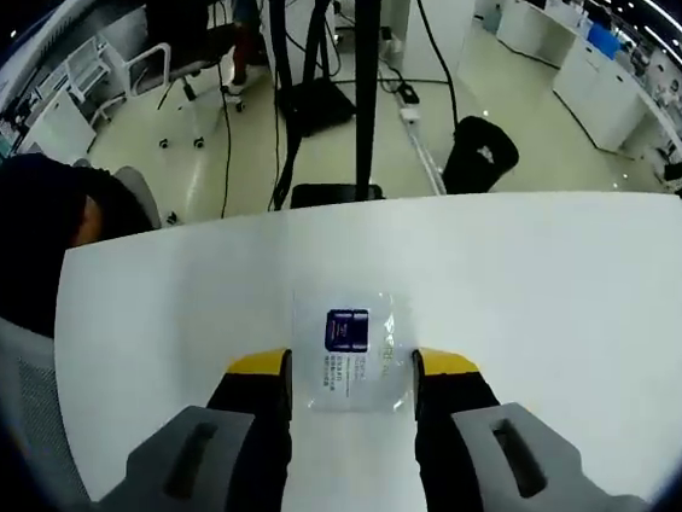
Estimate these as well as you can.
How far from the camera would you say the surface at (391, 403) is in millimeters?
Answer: The camera is 117 mm from the surface at (391, 403).
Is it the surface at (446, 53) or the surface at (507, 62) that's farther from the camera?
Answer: The surface at (507, 62) is farther.
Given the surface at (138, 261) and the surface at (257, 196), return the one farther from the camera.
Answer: The surface at (257, 196), it's more distant.
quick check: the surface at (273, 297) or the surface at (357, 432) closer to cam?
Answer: Looks like the surface at (357, 432).
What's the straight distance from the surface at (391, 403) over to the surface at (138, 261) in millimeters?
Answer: Looks like 200 mm.
